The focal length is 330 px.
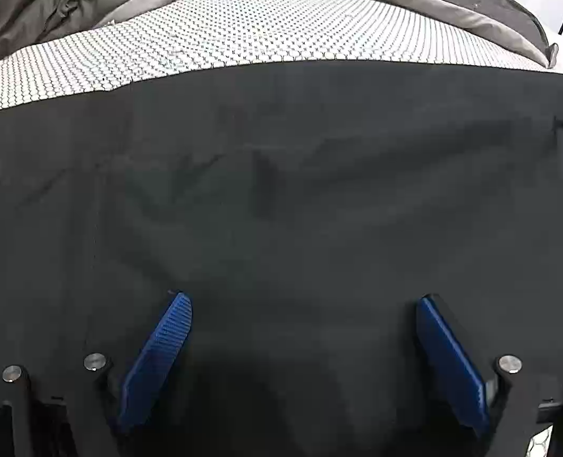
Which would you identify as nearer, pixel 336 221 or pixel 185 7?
pixel 336 221

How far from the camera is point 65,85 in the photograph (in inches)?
9.86

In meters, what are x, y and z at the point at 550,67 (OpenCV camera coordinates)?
(0.545, -0.321, 0.432)

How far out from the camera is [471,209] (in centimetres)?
16.5

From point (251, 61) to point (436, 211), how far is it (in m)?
0.229

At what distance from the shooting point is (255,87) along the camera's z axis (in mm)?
222

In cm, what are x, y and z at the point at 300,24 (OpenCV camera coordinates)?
(2.1, -26.3, 36.2)

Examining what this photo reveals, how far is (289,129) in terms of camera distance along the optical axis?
0.198 m

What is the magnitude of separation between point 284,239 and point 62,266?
0.118 metres

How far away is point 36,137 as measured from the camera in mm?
198

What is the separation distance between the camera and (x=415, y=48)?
1.173 ft

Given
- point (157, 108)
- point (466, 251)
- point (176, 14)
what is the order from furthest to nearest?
1. point (176, 14)
2. point (157, 108)
3. point (466, 251)

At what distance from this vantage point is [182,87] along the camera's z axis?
0.223m

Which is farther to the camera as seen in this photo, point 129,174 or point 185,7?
point 185,7

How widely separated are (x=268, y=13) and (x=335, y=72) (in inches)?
9.16

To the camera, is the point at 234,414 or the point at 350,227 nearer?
the point at 234,414

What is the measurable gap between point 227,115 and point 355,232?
117 mm

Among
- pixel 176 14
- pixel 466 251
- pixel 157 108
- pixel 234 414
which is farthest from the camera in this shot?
pixel 176 14

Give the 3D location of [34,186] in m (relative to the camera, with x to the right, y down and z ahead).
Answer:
(-0.166, -0.025, 0.171)

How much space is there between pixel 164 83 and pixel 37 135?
0.115 meters

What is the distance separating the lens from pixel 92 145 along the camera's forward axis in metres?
0.192

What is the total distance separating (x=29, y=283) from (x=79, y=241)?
38mm

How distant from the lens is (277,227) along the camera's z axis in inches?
6.26
